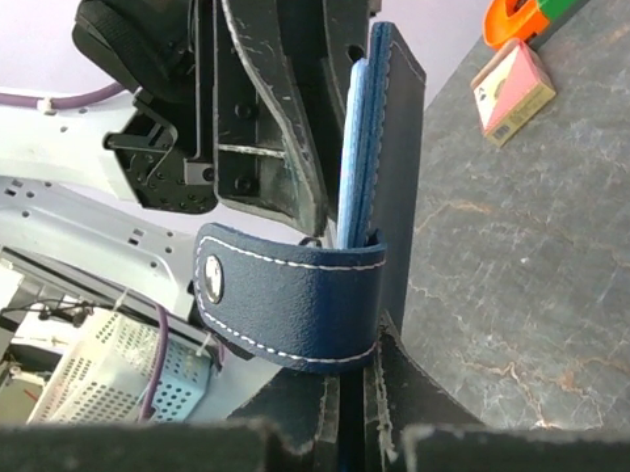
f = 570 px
From the camera's viewpoint, is the spot at (276, 51) closer in than the spot at (607, 126)? Return a boolean.
true
Give me the range from the camera to the spot at (461, 413). Roughly is fine.
approx. 0.08 meters
Determine whether the spot at (268, 143) or the spot at (208, 203) is closer to the camera.
the spot at (268, 143)
How far apart are the spot at (268, 143) and the spot at (461, 413) in real space, point to point? Roughly is fine.
approx. 0.16 meters
Does the camera see the spot at (579, 106) at a greater distance than the spot at (355, 198)? Return a boolean.
true
